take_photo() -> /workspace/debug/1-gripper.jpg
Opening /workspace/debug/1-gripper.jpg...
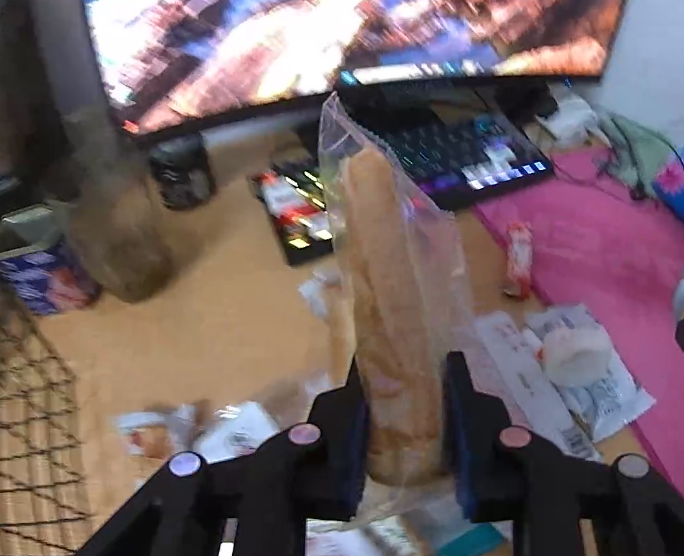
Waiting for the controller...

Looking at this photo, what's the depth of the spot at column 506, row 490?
approximately 6.5 cm
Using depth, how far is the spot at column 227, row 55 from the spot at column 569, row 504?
approximately 32.2 cm
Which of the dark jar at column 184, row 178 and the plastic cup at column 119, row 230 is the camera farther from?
the dark jar
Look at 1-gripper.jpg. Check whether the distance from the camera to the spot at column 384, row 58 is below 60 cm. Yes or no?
yes
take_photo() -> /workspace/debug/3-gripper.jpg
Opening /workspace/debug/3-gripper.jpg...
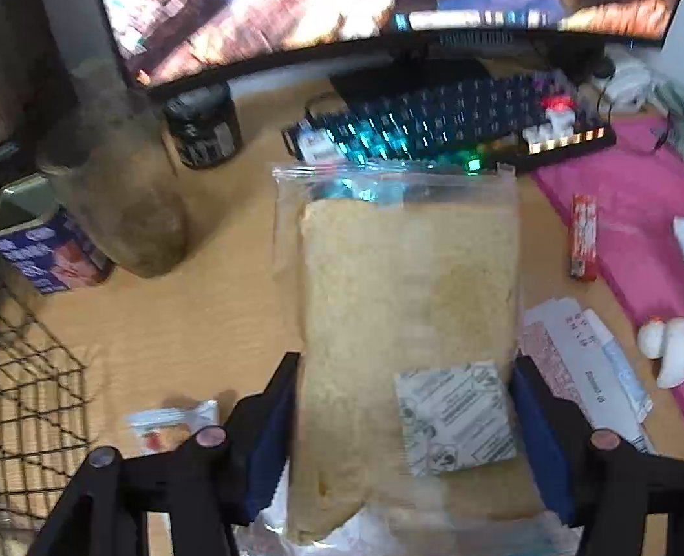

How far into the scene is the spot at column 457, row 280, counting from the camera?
approximately 11.7 cm
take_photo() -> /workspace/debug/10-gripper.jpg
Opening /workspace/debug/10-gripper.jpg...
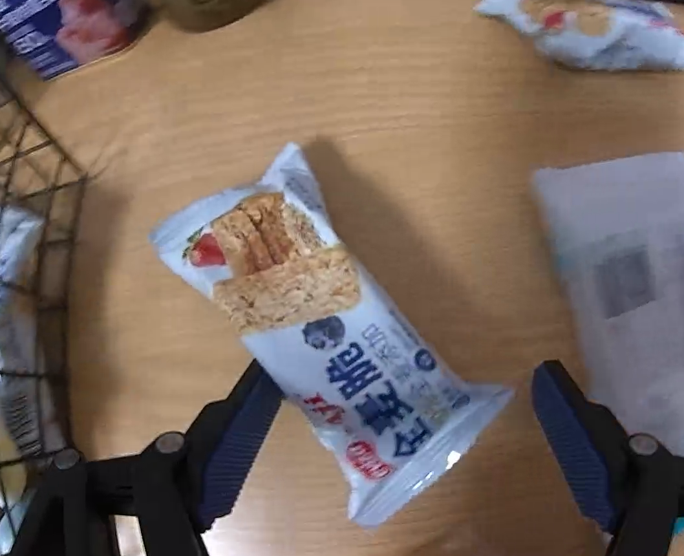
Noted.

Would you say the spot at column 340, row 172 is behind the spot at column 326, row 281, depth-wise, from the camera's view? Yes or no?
yes
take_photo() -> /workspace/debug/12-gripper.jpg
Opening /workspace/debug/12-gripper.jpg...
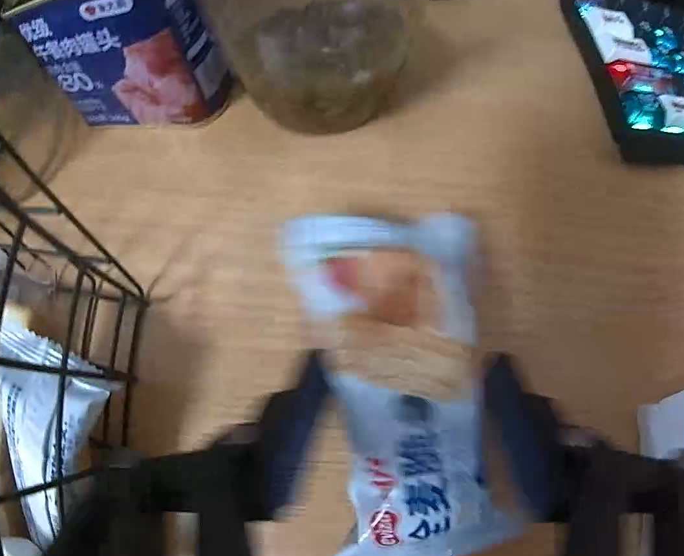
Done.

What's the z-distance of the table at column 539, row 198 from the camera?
approximately 11.5 cm
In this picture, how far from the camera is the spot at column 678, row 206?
approximately 11.0 cm
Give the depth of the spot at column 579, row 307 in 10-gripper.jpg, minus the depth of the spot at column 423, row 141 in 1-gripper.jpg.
-27.5 cm
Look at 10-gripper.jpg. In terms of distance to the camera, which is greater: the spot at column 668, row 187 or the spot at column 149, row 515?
the spot at column 668, row 187
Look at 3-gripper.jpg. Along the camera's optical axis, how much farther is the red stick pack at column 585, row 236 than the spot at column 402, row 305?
approximately 14.9 cm
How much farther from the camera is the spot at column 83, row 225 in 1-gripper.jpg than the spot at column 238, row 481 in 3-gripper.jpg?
16.2 cm
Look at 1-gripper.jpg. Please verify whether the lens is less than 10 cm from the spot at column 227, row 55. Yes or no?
no
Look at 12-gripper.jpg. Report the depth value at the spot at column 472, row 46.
approximately 13.6 cm
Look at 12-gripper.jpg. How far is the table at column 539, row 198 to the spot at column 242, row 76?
approximately 11.5 cm
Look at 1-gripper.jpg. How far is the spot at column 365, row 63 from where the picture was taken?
approximately 30.2 cm
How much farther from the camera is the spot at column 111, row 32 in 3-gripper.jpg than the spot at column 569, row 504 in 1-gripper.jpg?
13.8 cm
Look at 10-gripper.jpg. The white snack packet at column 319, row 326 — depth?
approximately 10.3 cm
